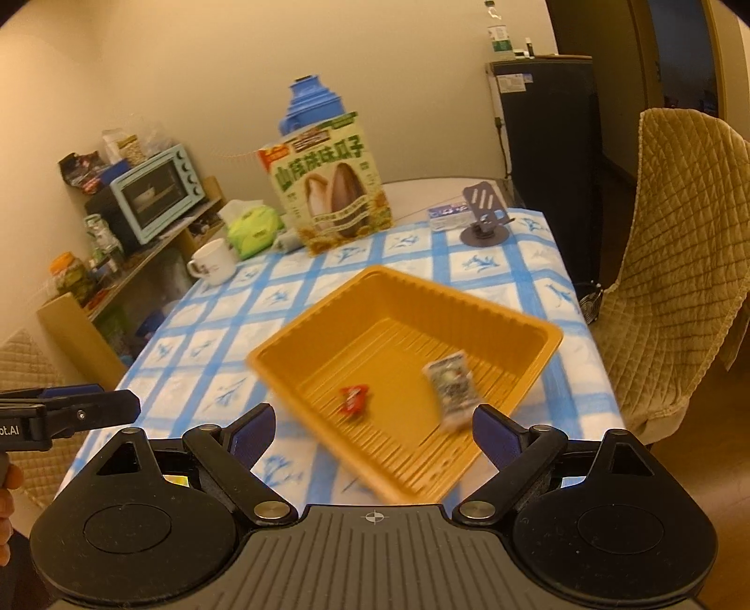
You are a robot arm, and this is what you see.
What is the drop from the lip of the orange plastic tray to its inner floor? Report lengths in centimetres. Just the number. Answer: 6.4
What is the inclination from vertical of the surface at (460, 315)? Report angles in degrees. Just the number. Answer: 14
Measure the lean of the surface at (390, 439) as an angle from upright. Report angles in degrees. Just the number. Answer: 89
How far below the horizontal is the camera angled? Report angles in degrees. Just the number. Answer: 35
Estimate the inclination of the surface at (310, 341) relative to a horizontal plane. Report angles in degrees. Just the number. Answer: 75
